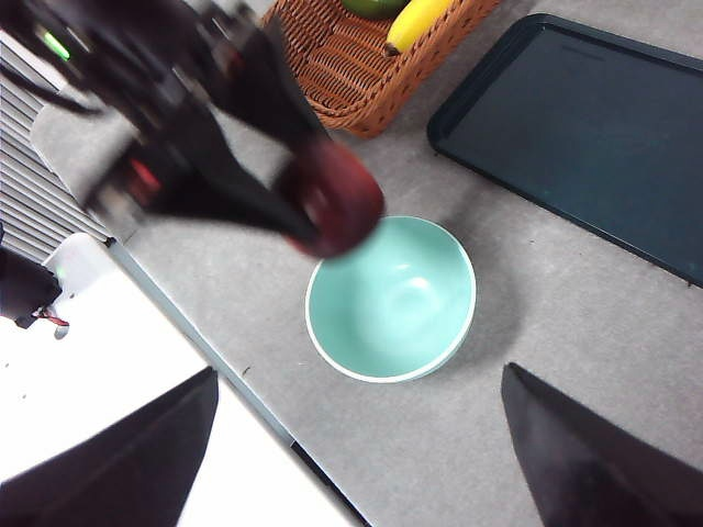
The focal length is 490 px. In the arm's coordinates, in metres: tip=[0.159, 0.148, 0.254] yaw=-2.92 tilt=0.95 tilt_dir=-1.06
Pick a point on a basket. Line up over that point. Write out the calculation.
Basket: at (353, 67)
Where the gripper would land: (497, 484)
Offset right in the image ≈ -0.089 m
Offset up in the image ≈ 0.391 m
Image right, in the arm's axes = (cos(yaw), sin(yaw)) = (cos(-2.92), sin(-2.92)) = (-0.976, -0.220)
Image up, in the arm's axes = (-sin(yaw), cos(yaw)) = (0.220, -0.976)
Move = offset right * image right + offset up * image up = -0.089 * (-0.976, -0.220) + 0.391 * (0.220, -0.976) = (0.173, -0.362) m
Goal = tip + move = (0.159, 0.148) + (0.173, -0.362) = (0.332, -0.214) m
Distance to move = sqrt(0.173^2 + (-0.362)^2) = 0.401 m
Lined up already (within 0.02 m)? 0.401 >= 0.02, so no
